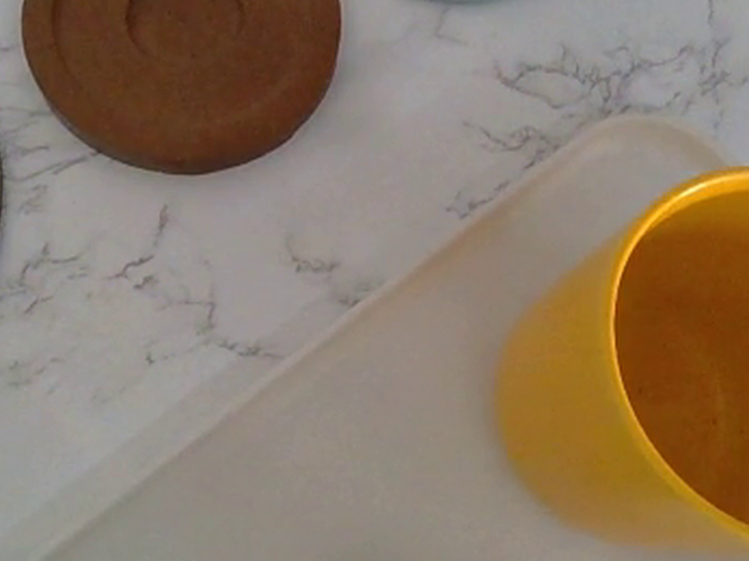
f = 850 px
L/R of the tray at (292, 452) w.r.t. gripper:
left
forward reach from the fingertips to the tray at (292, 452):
0.118m
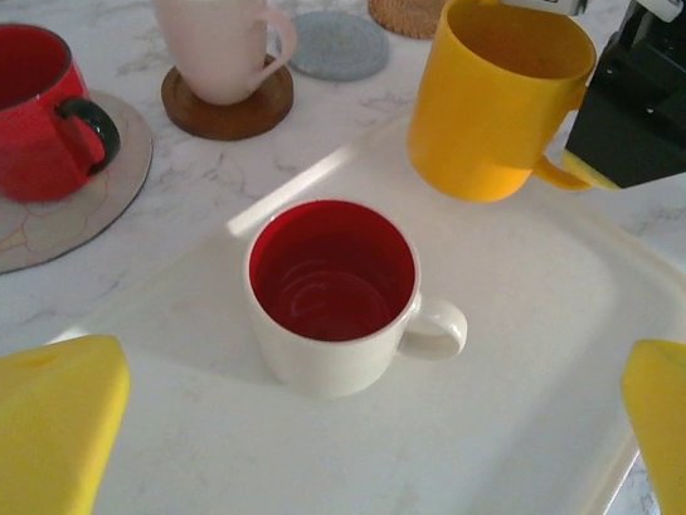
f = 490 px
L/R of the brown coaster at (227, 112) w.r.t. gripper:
left
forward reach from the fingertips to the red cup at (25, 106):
0.199m
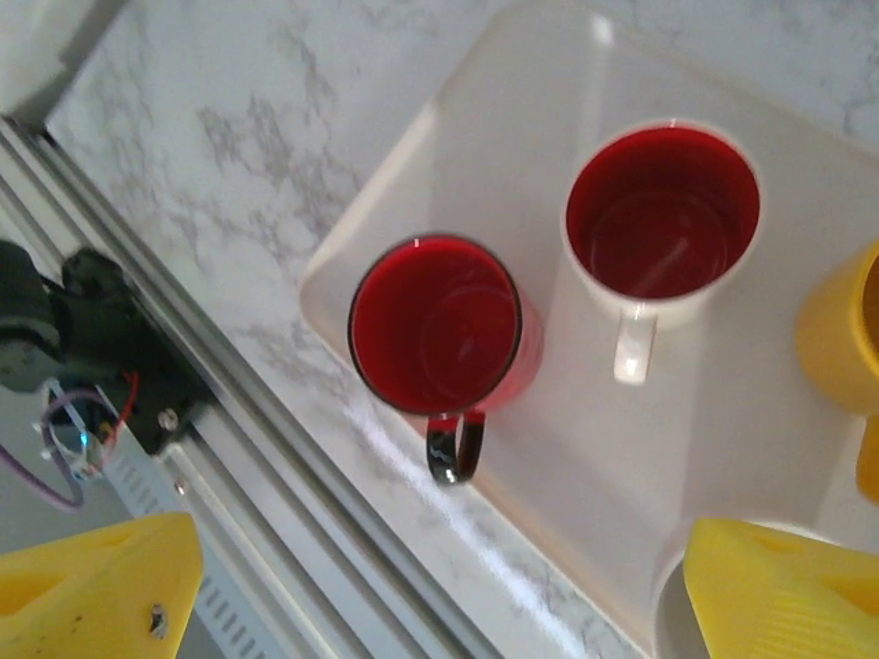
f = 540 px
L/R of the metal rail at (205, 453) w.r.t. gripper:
left
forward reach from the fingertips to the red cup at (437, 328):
0.237m
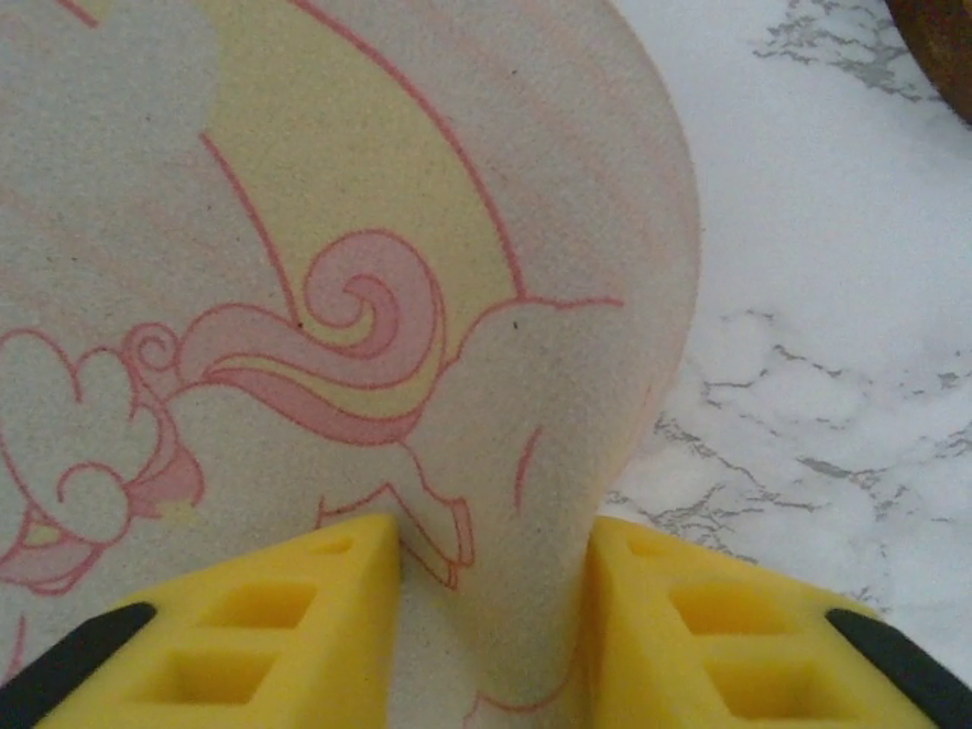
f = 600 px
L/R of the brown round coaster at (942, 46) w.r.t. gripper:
right
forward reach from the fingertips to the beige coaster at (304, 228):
0.011m
